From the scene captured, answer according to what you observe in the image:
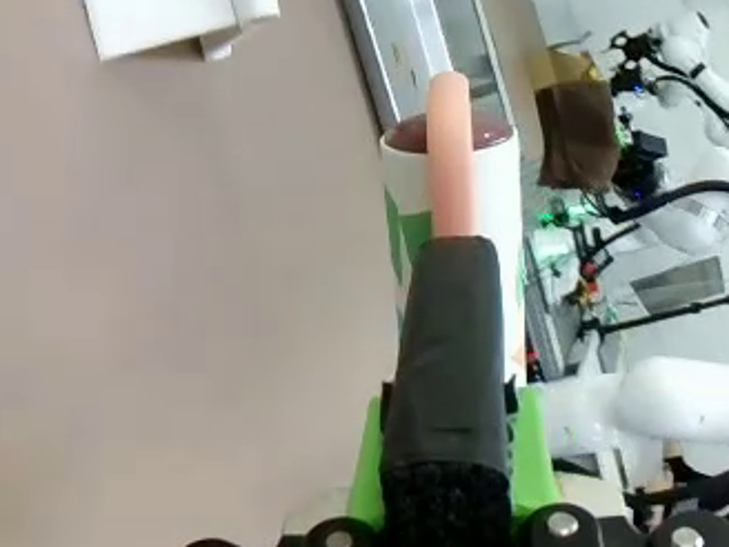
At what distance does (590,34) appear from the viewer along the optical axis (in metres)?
4.079

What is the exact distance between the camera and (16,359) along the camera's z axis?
0.350m

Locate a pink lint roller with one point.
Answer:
(463, 185)

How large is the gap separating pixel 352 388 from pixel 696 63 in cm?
203.9

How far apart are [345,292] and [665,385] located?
1.733 ft

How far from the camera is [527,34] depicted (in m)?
2.873

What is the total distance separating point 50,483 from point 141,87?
9.87 inches

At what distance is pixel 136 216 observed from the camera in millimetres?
457

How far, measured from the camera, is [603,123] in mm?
1039

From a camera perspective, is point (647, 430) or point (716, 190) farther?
point (716, 190)

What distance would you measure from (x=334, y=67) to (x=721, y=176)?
76.7 cm

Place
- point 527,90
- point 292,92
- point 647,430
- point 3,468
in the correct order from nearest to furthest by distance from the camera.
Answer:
point 3,468, point 292,92, point 647,430, point 527,90

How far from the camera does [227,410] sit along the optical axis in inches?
19.53

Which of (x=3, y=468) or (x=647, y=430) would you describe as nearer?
(x=3, y=468)

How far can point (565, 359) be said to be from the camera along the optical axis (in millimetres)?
2472

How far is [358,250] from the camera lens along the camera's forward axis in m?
0.739

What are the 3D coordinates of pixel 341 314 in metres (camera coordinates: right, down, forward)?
(-0.020, 0.035, 0.678)

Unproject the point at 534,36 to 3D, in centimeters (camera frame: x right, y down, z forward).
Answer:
(65.9, -92.8, 299.9)
